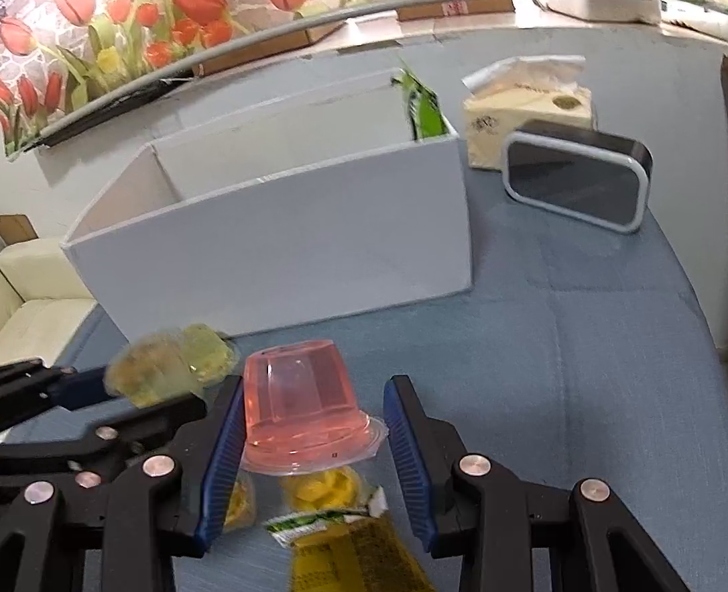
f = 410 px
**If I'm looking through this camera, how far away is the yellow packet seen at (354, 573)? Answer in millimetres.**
156

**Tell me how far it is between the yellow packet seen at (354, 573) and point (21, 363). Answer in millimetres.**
199

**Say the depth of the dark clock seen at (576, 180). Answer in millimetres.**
306

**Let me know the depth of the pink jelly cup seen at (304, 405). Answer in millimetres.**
105

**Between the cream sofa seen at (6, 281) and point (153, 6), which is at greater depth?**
cream sofa seen at (6, 281)

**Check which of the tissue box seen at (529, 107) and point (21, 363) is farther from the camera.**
tissue box seen at (529, 107)

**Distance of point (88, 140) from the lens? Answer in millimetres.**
680

